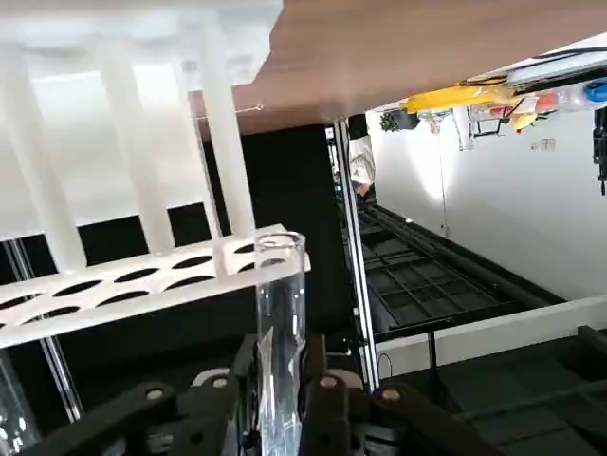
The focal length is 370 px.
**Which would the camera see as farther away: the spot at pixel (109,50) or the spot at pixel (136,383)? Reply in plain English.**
Of the two, the spot at pixel (109,50) and the spot at pixel (136,383), the farther is the spot at pixel (136,383).

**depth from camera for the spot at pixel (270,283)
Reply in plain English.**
Relative to the camera, the spot at pixel (270,283) sits at a depth of 5.3 inches.

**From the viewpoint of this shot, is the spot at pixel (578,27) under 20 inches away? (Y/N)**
Y

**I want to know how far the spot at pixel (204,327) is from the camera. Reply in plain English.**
The z-distance from the camera to the spot at pixel (204,327) is 55.0 inches.

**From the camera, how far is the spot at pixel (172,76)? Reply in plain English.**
The image puts the spot at pixel (172,76) at a depth of 5.6 inches.

